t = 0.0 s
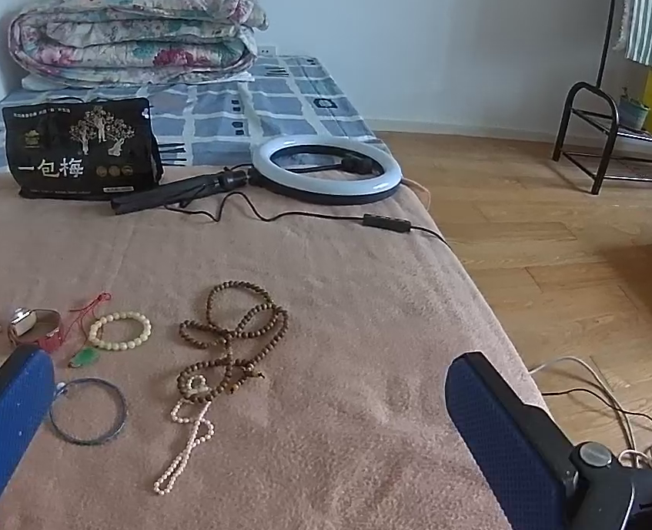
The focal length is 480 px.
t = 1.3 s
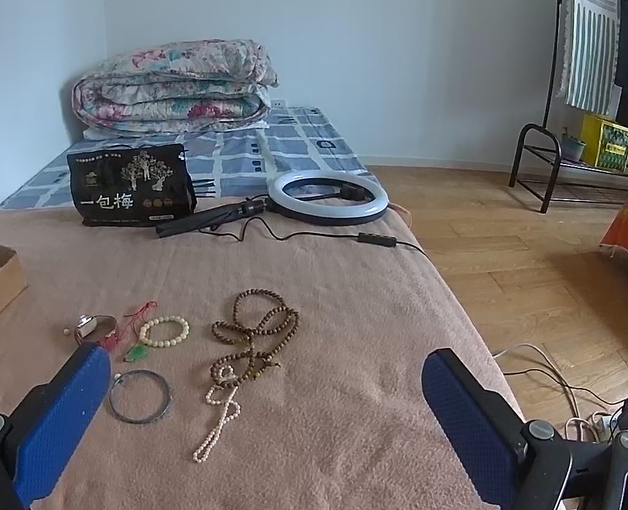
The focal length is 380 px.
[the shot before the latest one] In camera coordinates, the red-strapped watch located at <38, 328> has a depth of 42.8 centimetres.
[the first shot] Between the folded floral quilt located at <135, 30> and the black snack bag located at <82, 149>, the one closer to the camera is the black snack bag.
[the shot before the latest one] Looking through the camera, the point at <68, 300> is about 47.0 centimetres away.
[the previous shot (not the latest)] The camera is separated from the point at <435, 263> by 62.5 centimetres.
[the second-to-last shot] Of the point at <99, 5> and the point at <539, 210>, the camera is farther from the point at <539, 210>.
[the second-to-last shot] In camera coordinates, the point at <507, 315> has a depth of 106.8 centimetres.
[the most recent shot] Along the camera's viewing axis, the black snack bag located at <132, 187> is 62.1 centimetres out.
